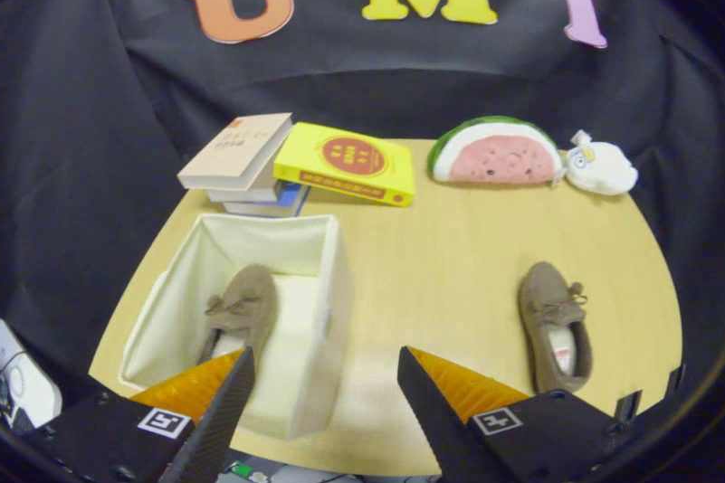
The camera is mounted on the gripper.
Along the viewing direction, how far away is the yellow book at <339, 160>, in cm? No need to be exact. It's 55 centimetres away.
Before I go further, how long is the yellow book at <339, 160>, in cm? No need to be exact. I'd guess 27 centimetres.
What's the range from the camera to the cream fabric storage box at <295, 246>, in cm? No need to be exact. I'd say 38 centimetres.
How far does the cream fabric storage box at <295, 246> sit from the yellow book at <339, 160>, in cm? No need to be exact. Somewhere around 26 centimetres.
